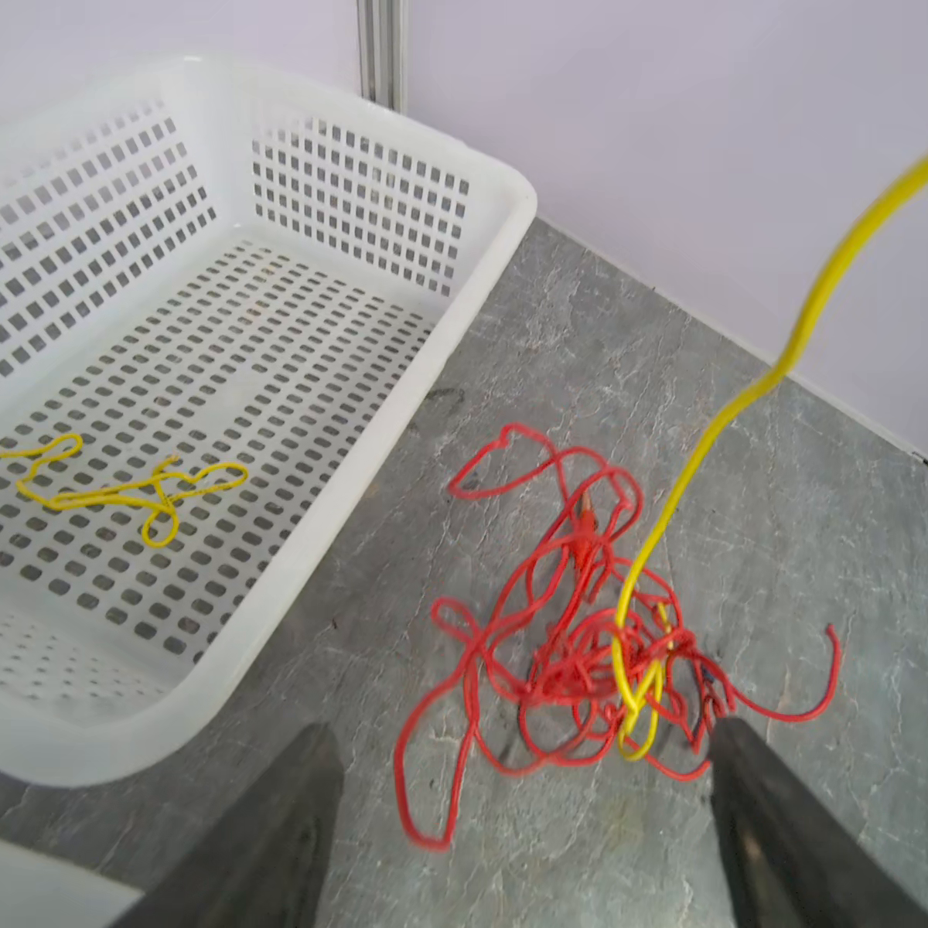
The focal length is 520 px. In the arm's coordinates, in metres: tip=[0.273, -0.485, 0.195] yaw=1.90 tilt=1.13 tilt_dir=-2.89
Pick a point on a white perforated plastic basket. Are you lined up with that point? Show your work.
White perforated plastic basket: pixel (199, 265)
Spot straight below the gripper: (444, 833)
Error right in the image ≈ -0.203 m
Error up in the image ≈ 0.313 m
Image right, in the arm's axes = (cos(yaw), sin(yaw)) = (cos(1.90), sin(1.90)) = (-0.323, 0.946)
Image up, in the arm's axes = (-sin(yaw), cos(yaw)) = (-0.946, -0.323)
Move = error right · image right + error up · image up = -0.203 · (-0.323, 0.946) + 0.313 · (-0.946, -0.323) = (-0.231, -0.293) m
New position = tip + move = (0.273, -0.485) + (-0.231, -0.293) = (0.042, -0.778) m
Length of the move = √((-0.231)² + (-0.293)²) = 0.373 m
Lined up (within 0.02 m)? 0.373 ≥ 0.02, so no
